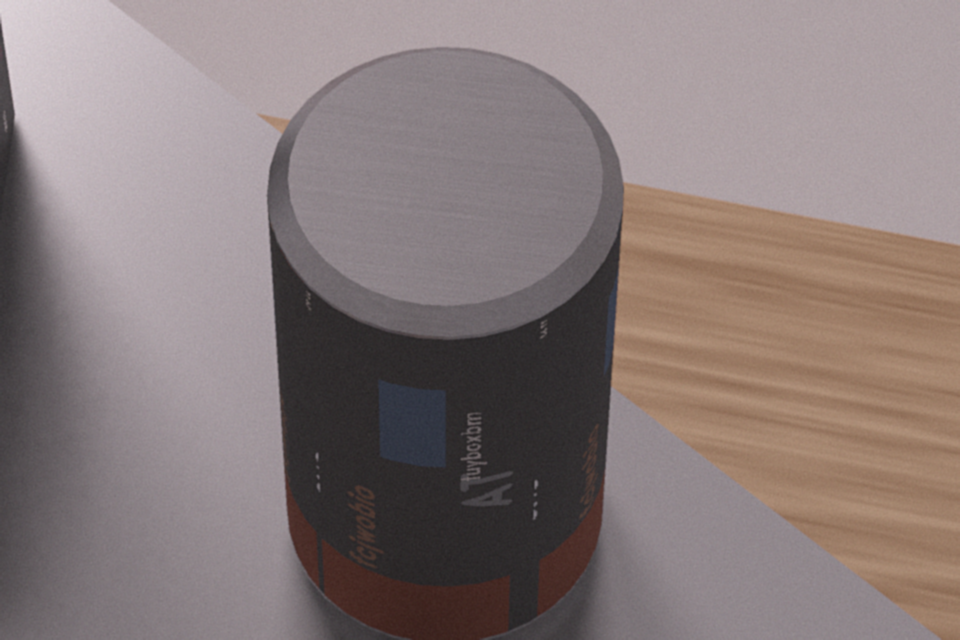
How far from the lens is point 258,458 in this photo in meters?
0.83

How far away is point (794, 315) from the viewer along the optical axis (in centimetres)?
119.1

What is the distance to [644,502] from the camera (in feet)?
2.70

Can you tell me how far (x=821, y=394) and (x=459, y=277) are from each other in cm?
48.0

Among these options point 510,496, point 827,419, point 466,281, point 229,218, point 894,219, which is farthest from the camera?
point 894,219

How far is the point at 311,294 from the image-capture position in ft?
2.34

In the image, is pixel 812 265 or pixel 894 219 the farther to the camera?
pixel 894 219

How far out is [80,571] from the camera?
81.3 cm

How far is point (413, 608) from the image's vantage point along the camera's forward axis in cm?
78.8

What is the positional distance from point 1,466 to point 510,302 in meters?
0.17

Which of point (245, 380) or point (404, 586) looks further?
point (245, 380)

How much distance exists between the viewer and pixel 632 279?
3.929ft

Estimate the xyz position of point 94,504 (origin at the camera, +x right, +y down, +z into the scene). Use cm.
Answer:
(-8.1, 3.9, 82.2)

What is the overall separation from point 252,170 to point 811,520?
329mm

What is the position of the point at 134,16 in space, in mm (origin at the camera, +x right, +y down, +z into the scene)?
(-208, -183, 2359)

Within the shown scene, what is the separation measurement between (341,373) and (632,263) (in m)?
0.48

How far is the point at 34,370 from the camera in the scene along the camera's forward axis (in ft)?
2.76
